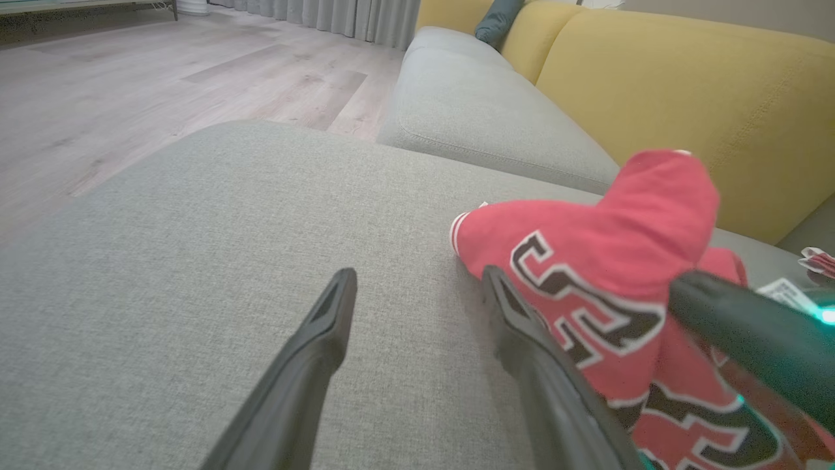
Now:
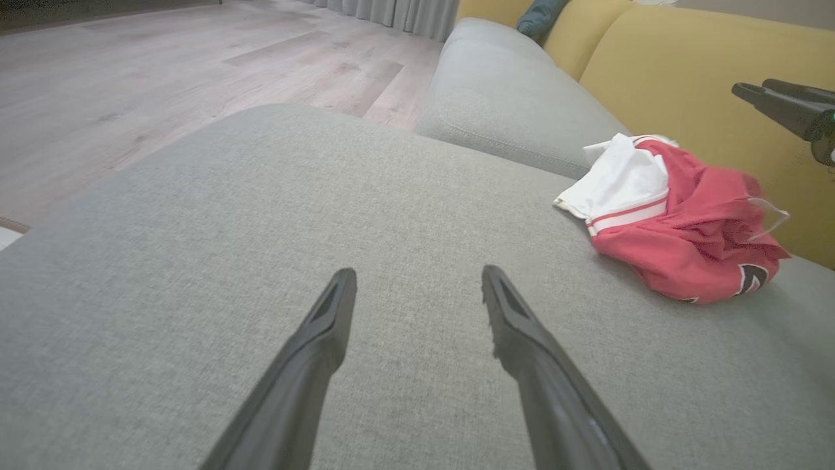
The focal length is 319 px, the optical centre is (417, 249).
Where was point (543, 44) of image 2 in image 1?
[500, 50]
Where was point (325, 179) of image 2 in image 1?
[286, 192]
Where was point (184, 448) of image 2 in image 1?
[156, 454]
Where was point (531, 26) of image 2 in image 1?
[489, 32]
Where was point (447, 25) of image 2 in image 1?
[408, 33]
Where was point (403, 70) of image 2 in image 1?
[367, 80]
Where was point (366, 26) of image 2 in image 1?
[328, 37]
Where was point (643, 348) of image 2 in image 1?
hidden
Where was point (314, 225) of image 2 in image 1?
[275, 237]
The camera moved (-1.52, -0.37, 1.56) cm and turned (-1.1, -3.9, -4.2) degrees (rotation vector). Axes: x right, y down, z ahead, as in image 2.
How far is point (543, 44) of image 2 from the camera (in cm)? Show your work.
Match in image 1: (500, 50)
Lens distortion: small
Corrected for the turn = (500, 50) rotated by (1.1, 3.9, 4.2) degrees = (540, 45)
Shift in x = 540 − 543 = -3 px, too small to triangulate
Estimated depth ≈ 206.7 cm
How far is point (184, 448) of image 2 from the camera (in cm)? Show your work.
Match in image 1: (156, 454)
Lens distortion: too large to triangulate
Estimated depth ≈ 13.5 cm
